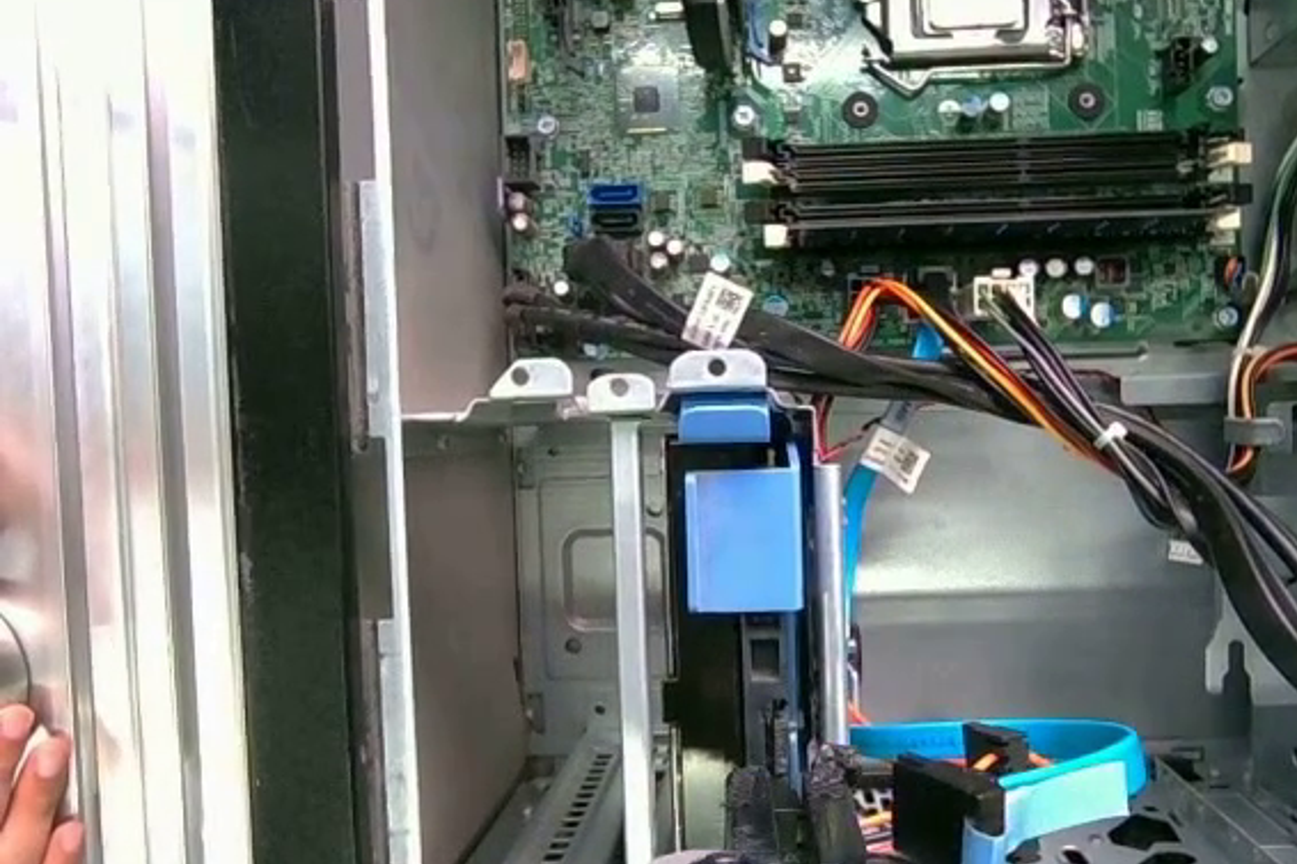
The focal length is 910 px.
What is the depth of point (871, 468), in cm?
27.0
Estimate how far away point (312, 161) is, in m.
0.150
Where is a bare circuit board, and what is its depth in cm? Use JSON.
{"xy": [920, 30], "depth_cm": 29.6}
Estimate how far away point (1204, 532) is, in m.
0.232
